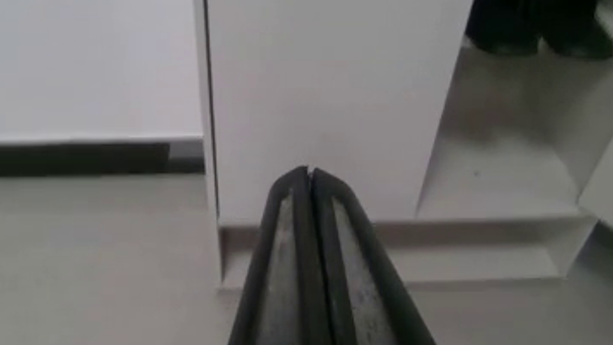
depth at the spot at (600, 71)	0.77 m
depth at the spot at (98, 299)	0.78 m
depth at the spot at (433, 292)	0.84 m
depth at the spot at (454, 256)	0.87 m
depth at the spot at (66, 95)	0.87 m
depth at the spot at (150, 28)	0.82 m
